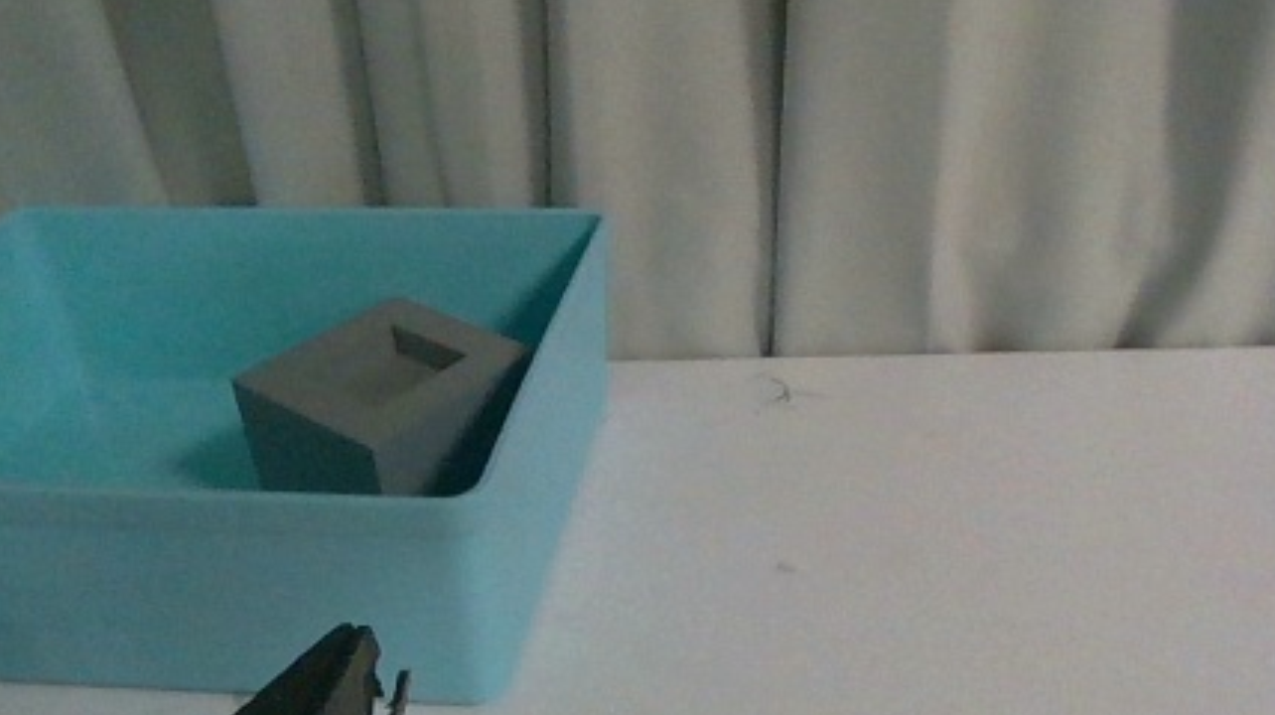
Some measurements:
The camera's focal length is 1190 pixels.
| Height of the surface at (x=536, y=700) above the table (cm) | 0 |
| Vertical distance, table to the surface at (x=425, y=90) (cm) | 16 |
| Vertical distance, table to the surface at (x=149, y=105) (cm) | 15 |
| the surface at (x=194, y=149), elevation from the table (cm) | 13 |
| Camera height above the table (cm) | 34 |
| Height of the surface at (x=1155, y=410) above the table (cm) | 0 |
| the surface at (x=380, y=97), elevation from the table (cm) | 16 |
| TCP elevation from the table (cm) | 27 |
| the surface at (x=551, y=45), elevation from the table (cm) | 18 |
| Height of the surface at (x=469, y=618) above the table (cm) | 5 |
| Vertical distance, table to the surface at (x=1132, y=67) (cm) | 16 |
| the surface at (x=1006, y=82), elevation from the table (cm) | 16 |
